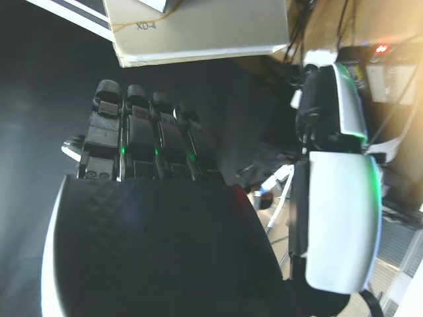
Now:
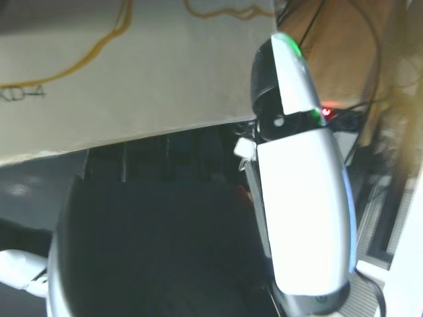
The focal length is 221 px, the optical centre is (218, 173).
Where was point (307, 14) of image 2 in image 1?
out of view
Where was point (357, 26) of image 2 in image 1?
out of view
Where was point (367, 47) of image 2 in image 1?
out of view
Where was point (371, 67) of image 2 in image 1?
out of view
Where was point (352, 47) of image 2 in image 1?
out of view
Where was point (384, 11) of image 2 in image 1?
out of view
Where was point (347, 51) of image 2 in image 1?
out of view
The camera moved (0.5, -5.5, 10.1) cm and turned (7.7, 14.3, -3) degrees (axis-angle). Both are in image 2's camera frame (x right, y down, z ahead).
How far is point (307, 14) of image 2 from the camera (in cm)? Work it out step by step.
Match in image 1: out of view, so can't triangulate
Estimated depth ~ 55.6 cm
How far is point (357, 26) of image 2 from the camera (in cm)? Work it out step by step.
Match in image 1: out of view, so can't triangulate
Estimated depth ~ 47.5 cm
